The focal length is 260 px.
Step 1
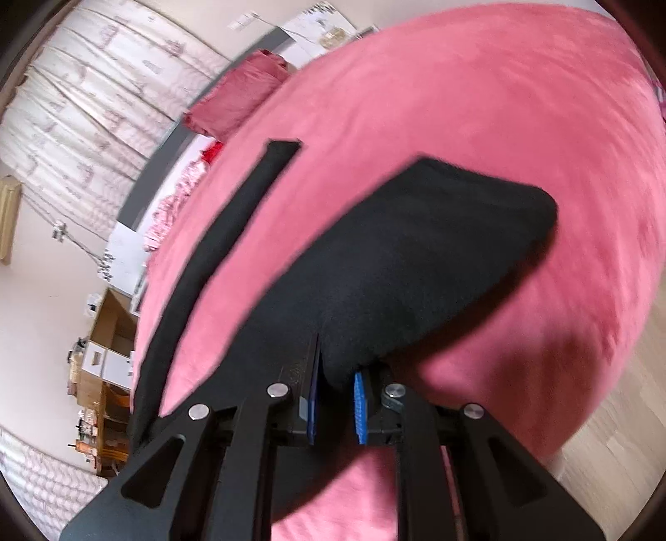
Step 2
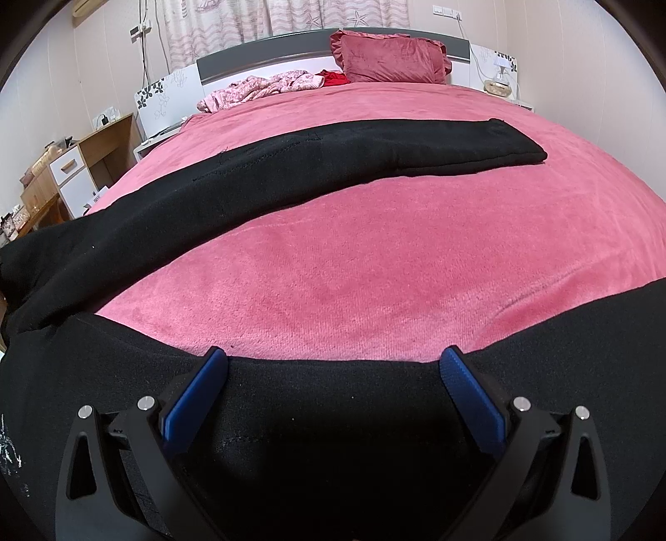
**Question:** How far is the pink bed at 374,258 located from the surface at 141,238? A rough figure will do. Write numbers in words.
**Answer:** eighteen centimetres

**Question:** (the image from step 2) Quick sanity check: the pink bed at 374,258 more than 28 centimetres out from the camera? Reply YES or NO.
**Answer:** NO

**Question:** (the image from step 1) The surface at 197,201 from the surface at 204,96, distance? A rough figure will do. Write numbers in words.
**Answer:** ninety-eight centimetres

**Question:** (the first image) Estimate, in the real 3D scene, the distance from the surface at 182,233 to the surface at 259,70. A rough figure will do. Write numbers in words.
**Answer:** one hundred twenty-three centimetres

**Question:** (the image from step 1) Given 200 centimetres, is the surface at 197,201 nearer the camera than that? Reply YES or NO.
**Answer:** YES

